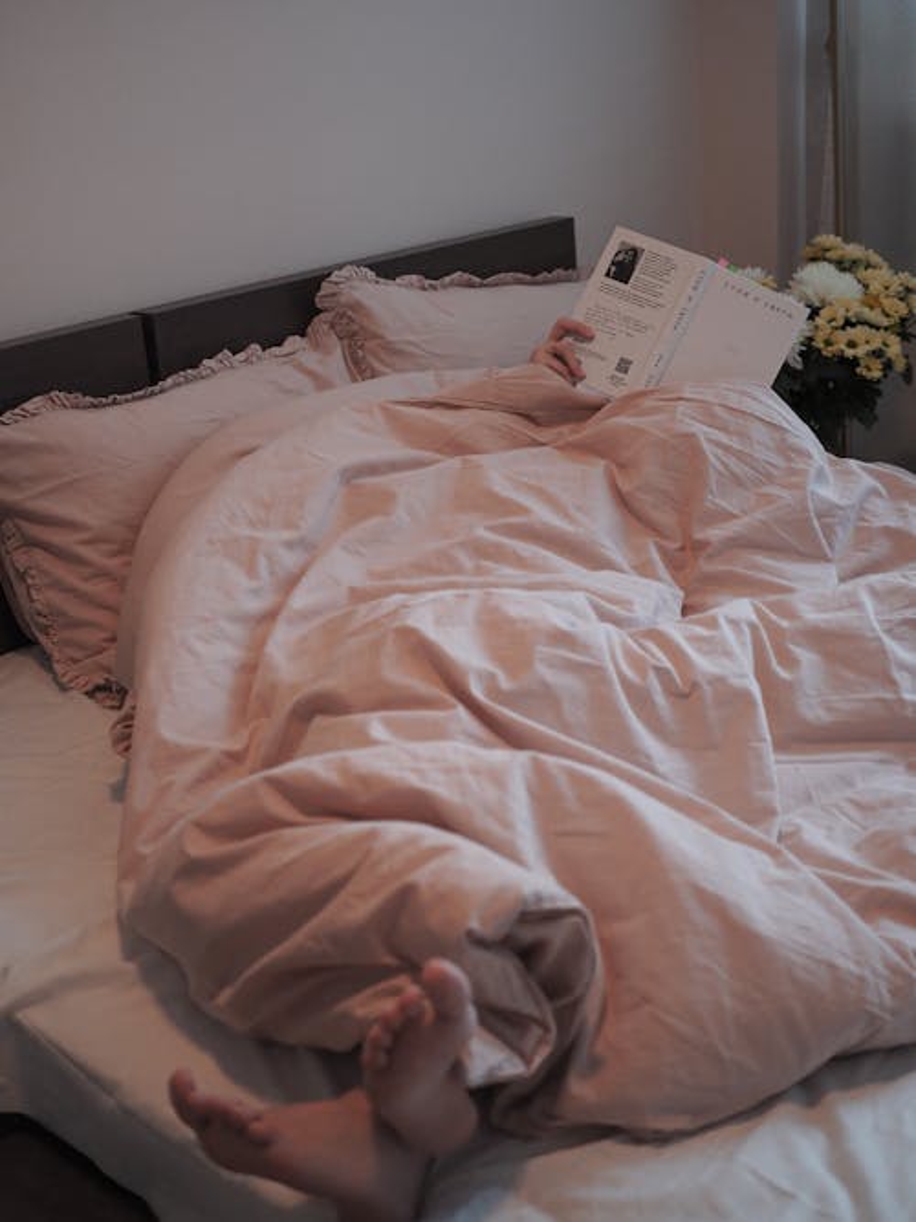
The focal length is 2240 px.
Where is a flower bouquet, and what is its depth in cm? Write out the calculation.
Position in the image: (845, 336)
Endpoints: (828, 449), (860, 244)
Size in pixels = √((860 - 828)² + (449 - 244)²) = 207 px
True size ≈ 33.6 cm
Depth = focal length × true size / size in pixels = 2240 × 33.6 / 207 = 363.6 cm
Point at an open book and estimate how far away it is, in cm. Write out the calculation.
Position in the image: (678, 319)
Endpoints: (576, 308), (797, 332)
Size in pixels = √((797 - 576)² + (332 - 308)²) = 222 px
True size ≈ 31.8 cm
Depth = focal length × true size / size in pixels = 2240 × 31.8 / 222 = 320.9 cm
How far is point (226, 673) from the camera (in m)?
2.619
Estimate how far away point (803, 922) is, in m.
2.235
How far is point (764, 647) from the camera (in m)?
2.589
